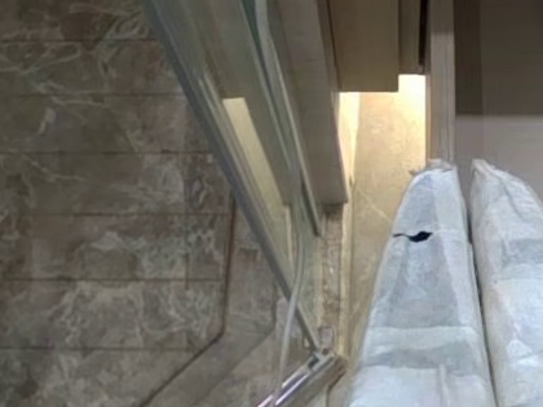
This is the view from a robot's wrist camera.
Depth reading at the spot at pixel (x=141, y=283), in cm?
97.7
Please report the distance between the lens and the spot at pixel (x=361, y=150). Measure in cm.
103.6
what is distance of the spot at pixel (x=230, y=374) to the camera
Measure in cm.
91.4
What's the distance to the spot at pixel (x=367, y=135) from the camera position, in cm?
104.5
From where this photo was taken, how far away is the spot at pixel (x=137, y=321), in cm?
95.8
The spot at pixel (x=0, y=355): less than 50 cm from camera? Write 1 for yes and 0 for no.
0
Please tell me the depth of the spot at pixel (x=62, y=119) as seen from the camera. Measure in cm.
108.0
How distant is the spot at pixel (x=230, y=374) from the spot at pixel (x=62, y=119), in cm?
39.5
